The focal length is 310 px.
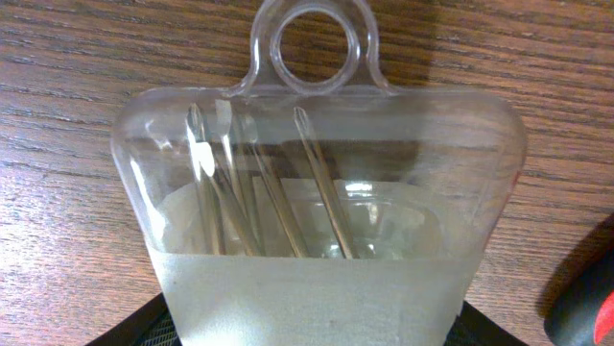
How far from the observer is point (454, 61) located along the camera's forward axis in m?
0.075

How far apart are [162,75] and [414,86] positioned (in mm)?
62

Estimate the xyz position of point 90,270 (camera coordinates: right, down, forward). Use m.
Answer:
(-0.070, 0.032, 0.101)

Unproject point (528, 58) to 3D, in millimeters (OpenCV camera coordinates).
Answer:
(54, -28, 75)

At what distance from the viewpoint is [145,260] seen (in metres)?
0.099

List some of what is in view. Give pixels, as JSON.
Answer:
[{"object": "clear pouch", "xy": [317, 201]}]

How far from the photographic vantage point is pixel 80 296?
0.346 feet

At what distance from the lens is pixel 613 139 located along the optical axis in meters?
0.084

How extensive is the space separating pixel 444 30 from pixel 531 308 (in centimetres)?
10.2

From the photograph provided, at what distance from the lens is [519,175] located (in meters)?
0.088

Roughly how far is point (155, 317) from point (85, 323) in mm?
70

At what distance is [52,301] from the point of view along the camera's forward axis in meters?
0.106

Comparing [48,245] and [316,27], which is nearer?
[316,27]

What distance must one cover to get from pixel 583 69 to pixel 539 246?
5.4cm

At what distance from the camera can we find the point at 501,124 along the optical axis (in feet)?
0.267

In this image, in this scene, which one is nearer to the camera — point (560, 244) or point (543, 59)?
point (543, 59)

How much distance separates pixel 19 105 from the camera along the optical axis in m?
0.079
